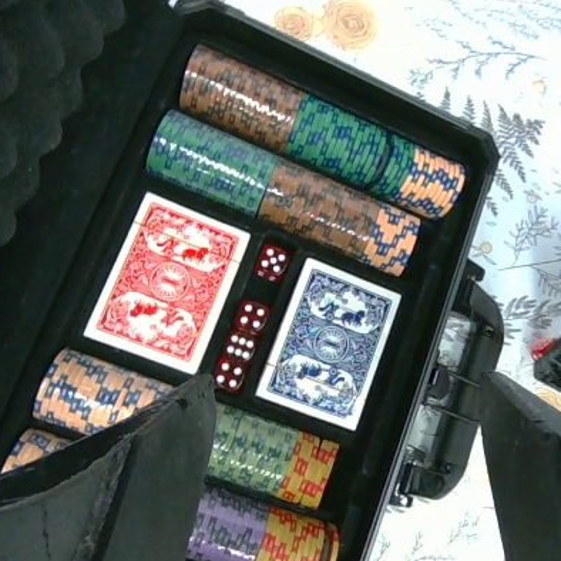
How far to the side of the end effector does the red die located at (274, 258) lie?

Left 4.5 cm

What's the spacing between the jaw tips and the case located at (26, 51)?

About 20.2 cm

Is the red die located at (274, 258) beyond where the jaws end up after a 30 cm advance along their pointing direction? Write 1 for yes and 0 for no.

0

